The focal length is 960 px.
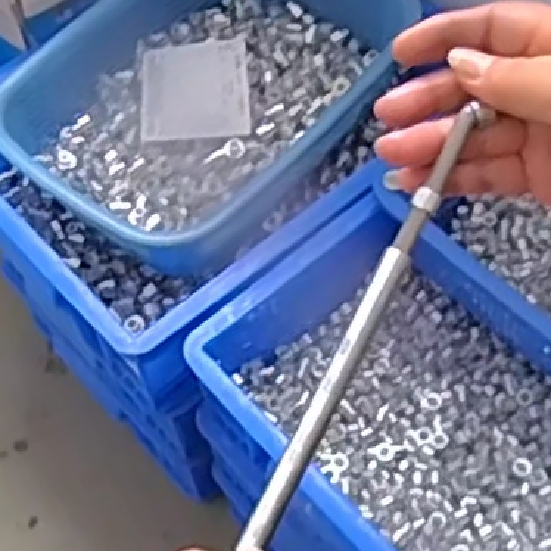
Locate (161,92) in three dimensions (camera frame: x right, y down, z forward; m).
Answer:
(-0.099, -0.159, 0.823)

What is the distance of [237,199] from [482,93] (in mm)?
369

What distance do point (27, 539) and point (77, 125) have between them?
39.3 centimetres

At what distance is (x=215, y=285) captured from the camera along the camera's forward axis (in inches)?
27.62

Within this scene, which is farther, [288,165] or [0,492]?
[0,492]

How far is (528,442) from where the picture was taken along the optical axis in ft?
2.281

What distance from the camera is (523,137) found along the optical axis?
1.332ft

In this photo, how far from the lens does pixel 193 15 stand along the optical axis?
0.889 metres

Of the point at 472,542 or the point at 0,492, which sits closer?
the point at 472,542

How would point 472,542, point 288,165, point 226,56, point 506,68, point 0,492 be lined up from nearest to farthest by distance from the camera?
point 506,68
point 472,542
point 288,165
point 226,56
point 0,492

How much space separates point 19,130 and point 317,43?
11.06 inches

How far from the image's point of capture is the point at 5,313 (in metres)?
1.049

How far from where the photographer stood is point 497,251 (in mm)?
746

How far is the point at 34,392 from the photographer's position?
1.002 meters

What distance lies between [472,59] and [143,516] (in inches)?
25.10

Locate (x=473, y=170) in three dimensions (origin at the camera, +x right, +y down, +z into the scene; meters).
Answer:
(0.085, -0.045, 0.411)

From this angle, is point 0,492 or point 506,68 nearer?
point 506,68

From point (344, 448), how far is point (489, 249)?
19.2 centimetres

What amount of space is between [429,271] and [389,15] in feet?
0.764

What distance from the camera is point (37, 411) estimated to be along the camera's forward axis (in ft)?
3.246

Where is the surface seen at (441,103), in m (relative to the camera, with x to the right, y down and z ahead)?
(0.071, -0.074, 0.411)

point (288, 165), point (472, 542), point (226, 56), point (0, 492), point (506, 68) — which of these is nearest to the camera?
point (506, 68)

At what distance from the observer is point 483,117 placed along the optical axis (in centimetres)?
39.7
